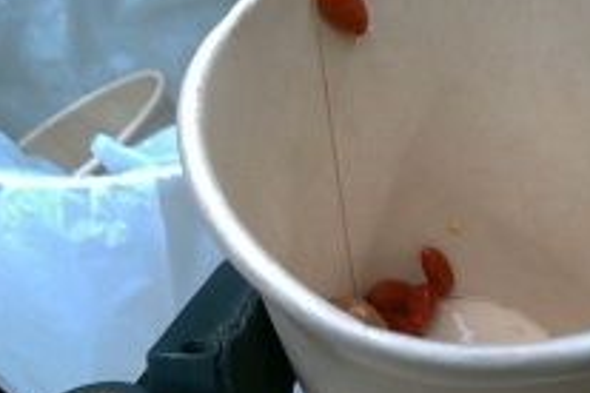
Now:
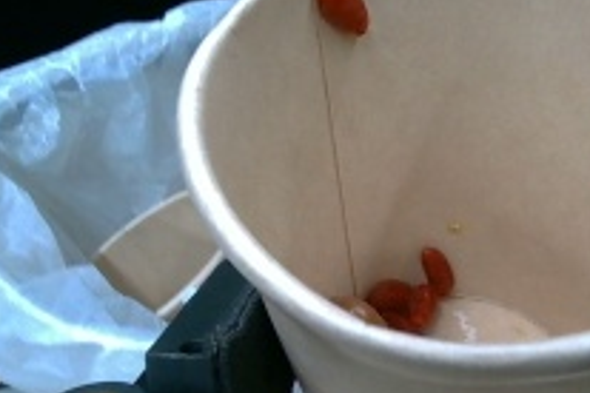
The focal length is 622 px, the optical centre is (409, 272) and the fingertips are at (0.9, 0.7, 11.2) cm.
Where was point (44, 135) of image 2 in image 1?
out of view
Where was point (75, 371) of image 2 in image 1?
out of view
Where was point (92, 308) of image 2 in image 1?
out of view
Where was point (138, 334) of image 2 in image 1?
[40, 175]
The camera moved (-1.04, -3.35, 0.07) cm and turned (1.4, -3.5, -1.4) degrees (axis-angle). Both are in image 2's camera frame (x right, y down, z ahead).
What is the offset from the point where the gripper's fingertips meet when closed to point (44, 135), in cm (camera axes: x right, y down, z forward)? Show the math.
Match in image 1: out of view, so can't triangulate
Estimated depth ≈ 22.5 cm
Right of the camera = (x − centre x) × depth ÷ focal length = (44 − 409) × 22.5 ÷ 622 = -13.2 cm
Down from the camera = (y − centre y) × depth ÷ focal length = (135 − 272) × 22.5 ÷ 622 = -5.0 cm
Offset = (right, down, depth) − fingertips = (-13.2, -5.0, 22.5) − (0.9, 0.7, 11.2) = (-14.1, -5.7, 11.3) cm
Between the fingers? no
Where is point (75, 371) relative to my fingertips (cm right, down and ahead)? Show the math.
Match in image 1: out of view, so can't triangulate
Estimated depth ≈ 14.2 cm
Right of the camera = (x − centre x) × depth ÷ focal length = (75 − 409) × 14.2 ÷ 622 = -7.6 cm
Down from the camera = (y − centre y) × depth ÷ focal length = (371 − 272) × 14.2 ÷ 622 = 2.3 cm
Offset = (right, down, depth) − fingertips = (-7.6, 2.3, 14.2) − (0.9, 0.7, 11.2) = (-8.5, 1.6, 3.0) cm
Between the fingers? no
